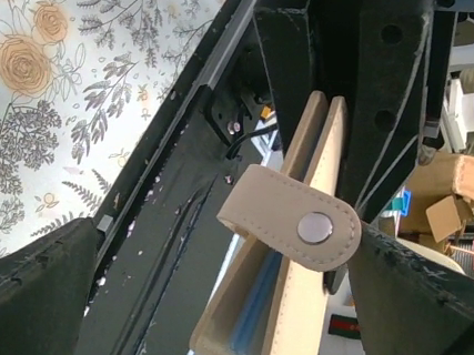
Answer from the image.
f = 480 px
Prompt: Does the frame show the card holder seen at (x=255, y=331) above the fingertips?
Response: No.

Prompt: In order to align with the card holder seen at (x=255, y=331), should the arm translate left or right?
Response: With respect to the fingers, the card holder seen at (x=255, y=331) is located on the right.

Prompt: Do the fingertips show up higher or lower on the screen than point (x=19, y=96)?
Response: The fingertips are lower in the picture.

